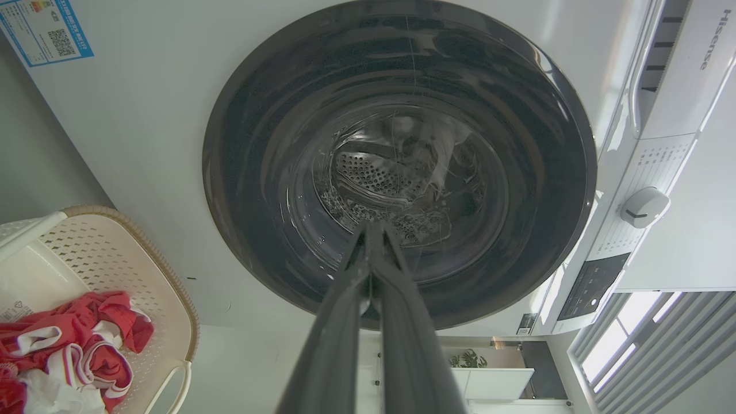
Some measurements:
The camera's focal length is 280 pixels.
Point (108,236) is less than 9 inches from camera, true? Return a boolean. false
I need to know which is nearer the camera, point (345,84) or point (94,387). point (345,84)
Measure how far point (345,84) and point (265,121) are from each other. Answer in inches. 3.9 inches
